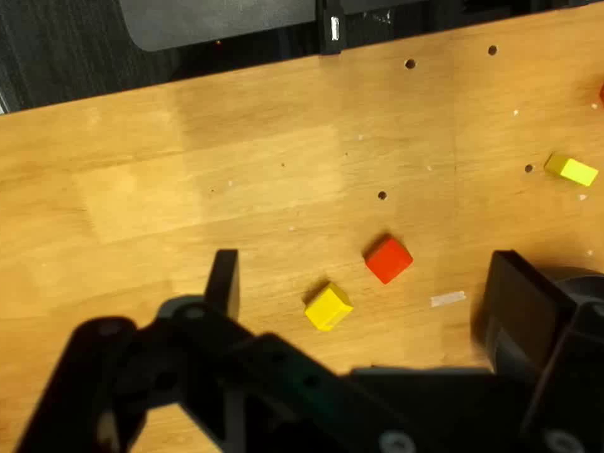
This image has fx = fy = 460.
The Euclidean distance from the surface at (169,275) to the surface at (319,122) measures 0.232 m.
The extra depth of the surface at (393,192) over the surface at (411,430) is 0.424 m.
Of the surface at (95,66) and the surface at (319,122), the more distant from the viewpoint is the surface at (95,66).
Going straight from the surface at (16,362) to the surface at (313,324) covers 0.348 m.
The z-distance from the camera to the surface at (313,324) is 0.542 m.
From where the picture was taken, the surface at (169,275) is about 0.504 m away.
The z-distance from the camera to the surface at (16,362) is 0.523 m.
